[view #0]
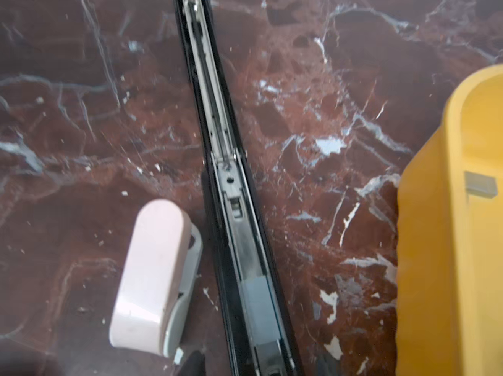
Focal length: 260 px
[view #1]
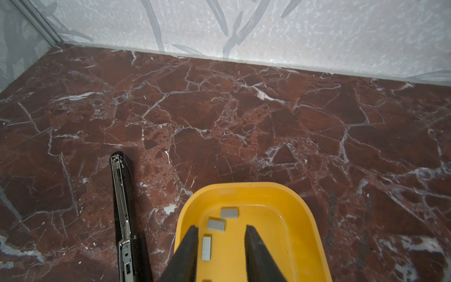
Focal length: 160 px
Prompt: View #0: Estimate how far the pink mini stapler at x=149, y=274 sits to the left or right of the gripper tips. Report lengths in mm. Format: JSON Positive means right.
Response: {"right_mm": -45}

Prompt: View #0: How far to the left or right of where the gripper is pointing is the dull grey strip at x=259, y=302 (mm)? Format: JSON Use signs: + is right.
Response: {"right_mm": 2}

